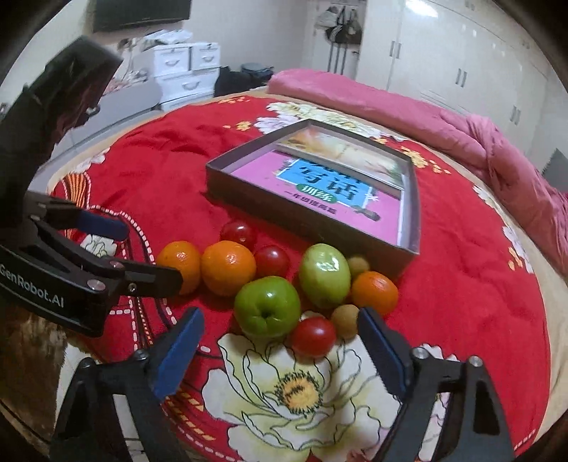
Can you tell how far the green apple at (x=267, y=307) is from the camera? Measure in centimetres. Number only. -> 12.0
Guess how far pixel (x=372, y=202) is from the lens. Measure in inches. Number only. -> 10.0
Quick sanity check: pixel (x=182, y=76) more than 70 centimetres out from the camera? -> yes
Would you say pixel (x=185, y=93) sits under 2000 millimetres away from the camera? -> yes
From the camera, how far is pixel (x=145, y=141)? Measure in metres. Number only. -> 0.312
